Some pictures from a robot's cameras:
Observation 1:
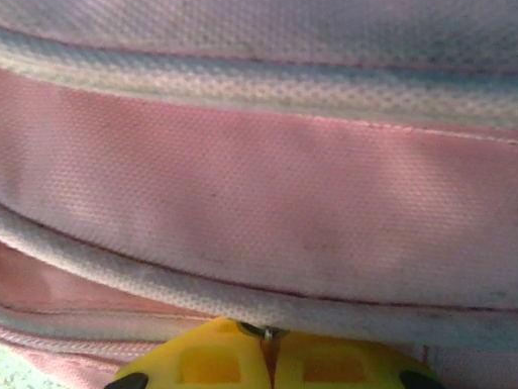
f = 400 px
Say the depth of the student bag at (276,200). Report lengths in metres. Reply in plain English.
As far as I can tell, the student bag at (276,200) is 0.072 m from the camera.

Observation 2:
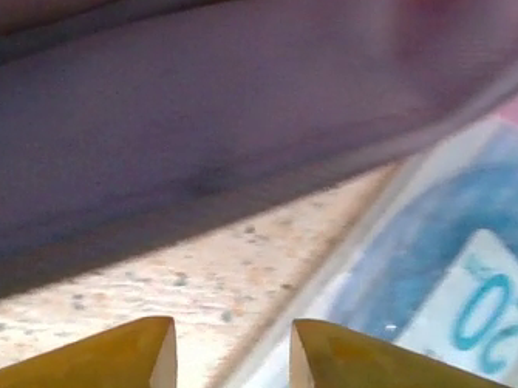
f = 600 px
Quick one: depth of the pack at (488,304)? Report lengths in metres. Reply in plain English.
The pack at (488,304) appears at a camera distance of 0.188 m.

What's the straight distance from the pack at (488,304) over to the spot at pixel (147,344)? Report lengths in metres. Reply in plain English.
The spot at pixel (147,344) lies at a distance from the pack at (488,304) of about 0.136 m.

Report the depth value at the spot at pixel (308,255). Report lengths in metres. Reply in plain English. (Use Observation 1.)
The camera is separated from the spot at pixel (308,255) by 0.071 m.

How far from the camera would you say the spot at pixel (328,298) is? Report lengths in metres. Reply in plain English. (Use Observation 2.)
The z-distance from the camera to the spot at pixel (328,298) is 0.166 m.

